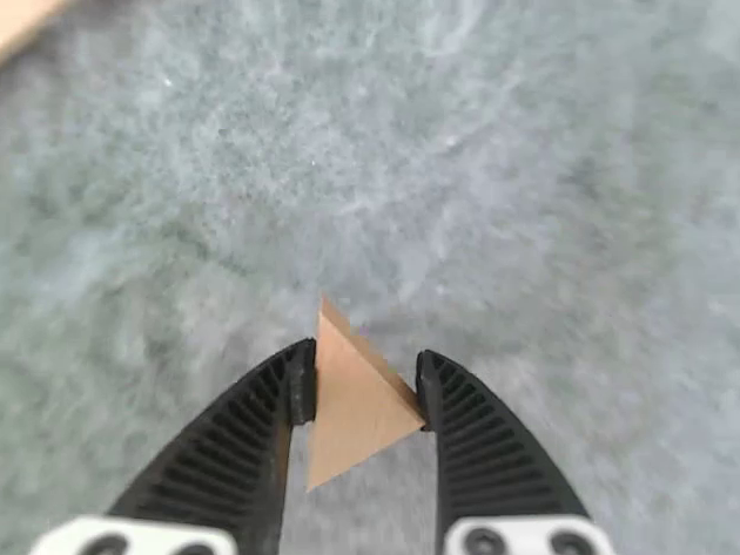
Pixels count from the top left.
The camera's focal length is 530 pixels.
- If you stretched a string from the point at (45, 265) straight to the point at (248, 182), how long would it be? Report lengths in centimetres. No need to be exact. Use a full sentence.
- Measured point to point, the point at (45, 265) and the point at (248, 182) are 5 cm apart.
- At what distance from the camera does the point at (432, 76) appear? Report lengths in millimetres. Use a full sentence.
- Relative to the camera, the point at (432, 76) sits at a depth of 121 mm.
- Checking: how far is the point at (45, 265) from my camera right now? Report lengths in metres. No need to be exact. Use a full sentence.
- The point at (45, 265) is at a depth of 0.13 m.
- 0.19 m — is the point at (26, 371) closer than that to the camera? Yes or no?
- yes
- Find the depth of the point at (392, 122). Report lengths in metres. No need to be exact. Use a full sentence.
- Along the camera's viewing axis, the point at (392, 122) is 0.12 m out.
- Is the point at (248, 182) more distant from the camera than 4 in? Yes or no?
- yes
